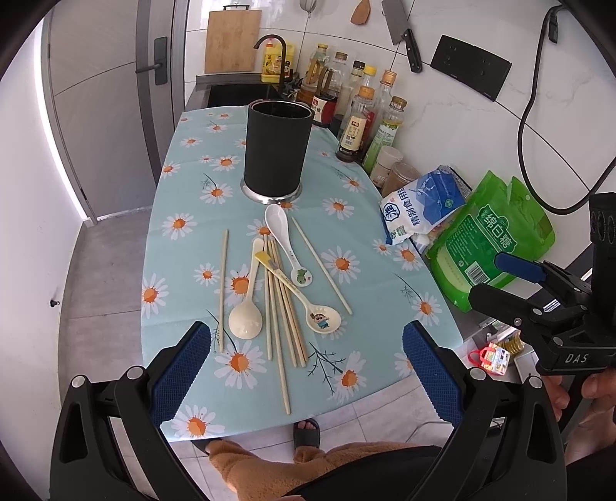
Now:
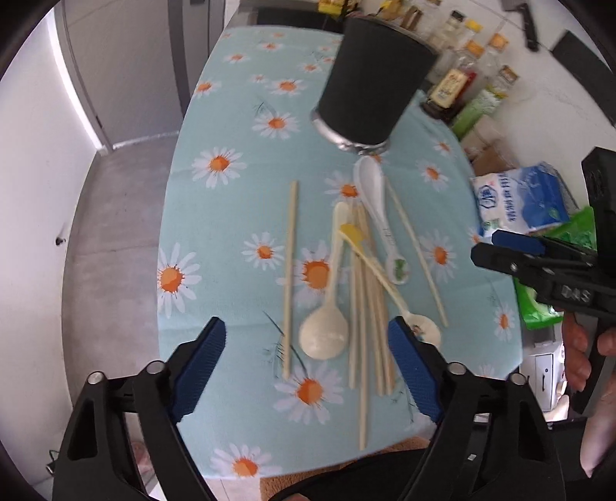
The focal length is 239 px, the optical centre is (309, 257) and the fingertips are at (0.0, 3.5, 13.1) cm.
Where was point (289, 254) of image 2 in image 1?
[222, 275]
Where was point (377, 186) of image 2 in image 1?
[283, 225]
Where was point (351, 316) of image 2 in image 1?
[265, 310]
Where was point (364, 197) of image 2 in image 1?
[273, 234]
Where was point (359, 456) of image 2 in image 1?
[289, 423]
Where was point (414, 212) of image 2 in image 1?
[316, 237]
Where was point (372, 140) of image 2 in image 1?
[283, 193]
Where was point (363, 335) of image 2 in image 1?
[275, 322]
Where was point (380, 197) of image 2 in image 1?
[286, 231]
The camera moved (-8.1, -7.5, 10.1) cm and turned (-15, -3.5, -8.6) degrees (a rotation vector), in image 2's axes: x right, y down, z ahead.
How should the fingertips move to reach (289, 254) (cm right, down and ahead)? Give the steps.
Same point in image 1: (222, 275)
Lens distortion: small
With the camera's turn undone = (222, 275) rotated by (15, 3.5, 8.6) degrees = (240, 200)
Disparity in y = 200 - 254 = -54 px
Pixels from centre = 200 - 257 = -57 px
Depth = (focal length * move down - pixels from centre * move ahead) / disparity = (239 * (-7.5) - (-57) * 10.1) / (-54) = (-1792.5 - (-575.7)) / (-54) = -1216.8 / (-54) = 22.5 cm
Right of the camera = (x - centre x) * depth / focal length = (289 - 309) * 22.5 / 239 = -1.9 cm
Down from the camera = (y - centre y) * depth / focal length = (254 - 257) * 22.5 / 239 = -0.3 cm
From the fingertips = (right, down, depth) - fingertips = (-1.9, -0.3, 22.5) - (0.0, 3.5, 13.1) = (-1.9, -3.8, 9.4) cm
If I closed now, would that point be between the fingertips? no
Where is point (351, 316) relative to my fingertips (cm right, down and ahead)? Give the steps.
Same point in image 1: (265, 310)
Lens distortion: small
With the camera's turn undone = (265, 310) rotated by (15, 3.5, 8.6) degrees = (278, 241)
Disparity in y = 241 - 316 = -75 px
Pixels from centre = 241 - 257 = -16 px
Depth = (focal length * move down - pixels from centre * move ahead) / disparity = (239 * (-7.5) - (-16) * 10.1) / (-75) = (-1792.5 - (-161.6)) / (-75) = -1630.9 / (-75) = 21.7 cm
Right of the camera ~ 4.0 cm
Down from the camera ~ 5.6 cm
From the fingertips = (right, down, depth) - fingertips = (4.0, 5.6, 21.7) - (0.0, 3.5, 13.1) = (4.0, 2.1, 8.6) cm
If I closed now, would that point be between the fingertips? no
